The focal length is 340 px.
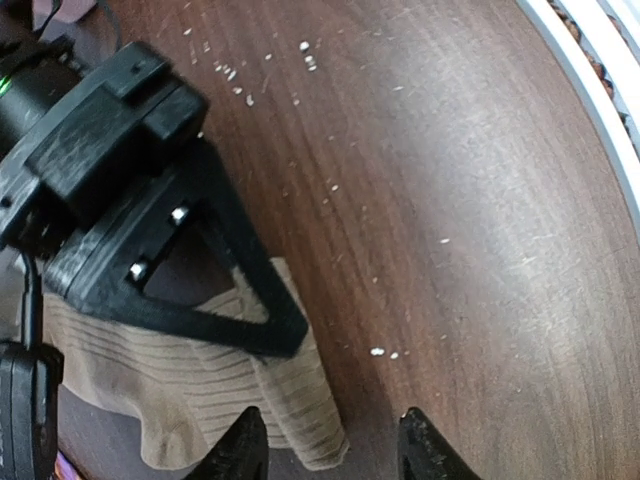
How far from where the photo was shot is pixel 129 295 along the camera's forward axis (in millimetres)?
82

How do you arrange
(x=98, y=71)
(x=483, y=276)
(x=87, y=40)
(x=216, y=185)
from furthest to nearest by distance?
(x=87, y=40), (x=483, y=276), (x=216, y=185), (x=98, y=71)

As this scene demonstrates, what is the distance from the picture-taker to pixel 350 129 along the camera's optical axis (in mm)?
132

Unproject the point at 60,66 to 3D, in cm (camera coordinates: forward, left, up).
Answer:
(8.0, 9.4, 6.5)

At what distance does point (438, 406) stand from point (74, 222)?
5.72 inches

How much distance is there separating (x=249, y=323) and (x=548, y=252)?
116 mm

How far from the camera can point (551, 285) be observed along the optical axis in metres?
0.114

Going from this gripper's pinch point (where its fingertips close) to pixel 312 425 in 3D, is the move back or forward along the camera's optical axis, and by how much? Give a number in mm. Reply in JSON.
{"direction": "forward", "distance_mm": 32}

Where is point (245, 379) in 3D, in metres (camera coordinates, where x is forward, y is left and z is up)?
(0.144, 0.038, -0.059)

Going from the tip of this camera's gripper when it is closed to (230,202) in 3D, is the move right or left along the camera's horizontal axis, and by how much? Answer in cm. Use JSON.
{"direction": "left", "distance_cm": 3.3}

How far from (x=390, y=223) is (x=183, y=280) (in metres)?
0.102

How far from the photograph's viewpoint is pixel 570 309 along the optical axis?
0.112 m

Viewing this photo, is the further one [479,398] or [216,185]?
[479,398]

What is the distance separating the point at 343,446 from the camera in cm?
13.1

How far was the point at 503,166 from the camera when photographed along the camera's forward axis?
117mm

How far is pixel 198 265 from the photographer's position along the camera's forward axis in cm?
15.2

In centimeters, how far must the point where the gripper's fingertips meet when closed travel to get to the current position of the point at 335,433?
4.3

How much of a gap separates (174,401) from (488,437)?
156 millimetres

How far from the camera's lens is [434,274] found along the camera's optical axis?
0.126 meters

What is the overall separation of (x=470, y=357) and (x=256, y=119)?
0.137 metres

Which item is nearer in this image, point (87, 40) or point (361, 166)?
point (361, 166)

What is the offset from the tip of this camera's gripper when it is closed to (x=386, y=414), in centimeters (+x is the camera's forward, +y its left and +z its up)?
(3.9, -2.4, -1.8)

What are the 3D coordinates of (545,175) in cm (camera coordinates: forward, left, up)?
(11.3, -8.6, 3.0)

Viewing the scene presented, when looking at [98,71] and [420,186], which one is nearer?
[98,71]

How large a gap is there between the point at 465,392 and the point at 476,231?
66mm

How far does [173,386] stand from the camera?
15.4cm

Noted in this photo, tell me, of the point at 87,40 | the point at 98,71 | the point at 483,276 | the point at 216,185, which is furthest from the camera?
the point at 87,40
